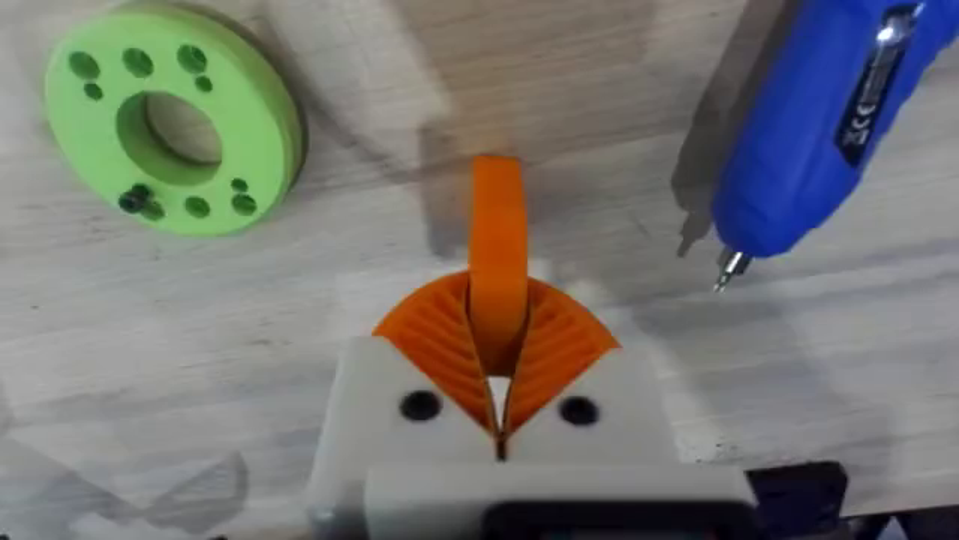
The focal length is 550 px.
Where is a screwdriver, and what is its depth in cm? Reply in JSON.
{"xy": [857, 53], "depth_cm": 17.0}
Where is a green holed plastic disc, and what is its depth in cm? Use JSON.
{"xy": [155, 50], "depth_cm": 18.7}
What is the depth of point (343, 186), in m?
0.239
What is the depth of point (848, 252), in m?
0.260
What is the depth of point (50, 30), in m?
0.203
